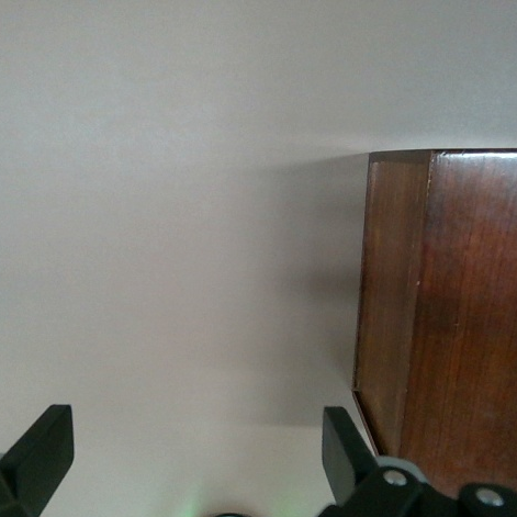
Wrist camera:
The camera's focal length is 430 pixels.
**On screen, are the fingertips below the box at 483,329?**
yes

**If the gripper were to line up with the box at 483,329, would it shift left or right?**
right

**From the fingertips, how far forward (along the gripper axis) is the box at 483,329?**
212 millimeters

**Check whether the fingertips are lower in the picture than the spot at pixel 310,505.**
no

